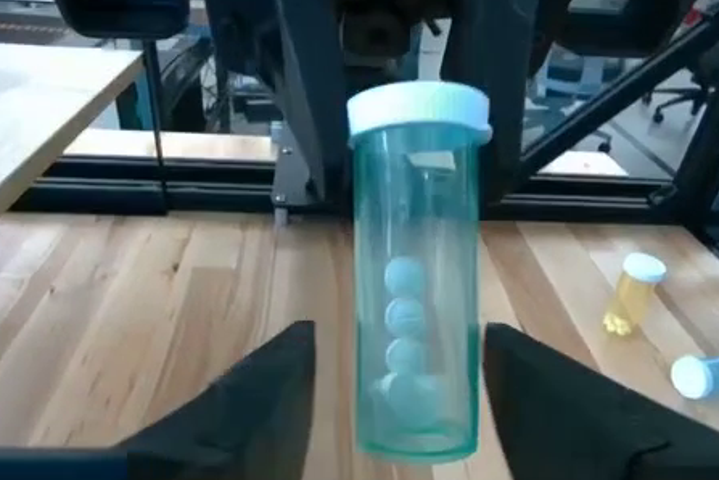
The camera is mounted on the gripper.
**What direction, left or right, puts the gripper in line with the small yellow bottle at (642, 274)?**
right

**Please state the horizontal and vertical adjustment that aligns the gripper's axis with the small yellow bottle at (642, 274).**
right: 18.1 centimeters, down: 7.7 centimeters

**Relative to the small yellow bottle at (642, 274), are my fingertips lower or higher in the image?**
lower

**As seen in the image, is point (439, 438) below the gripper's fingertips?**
yes

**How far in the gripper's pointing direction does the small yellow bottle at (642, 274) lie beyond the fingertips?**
around 23.5 centimeters

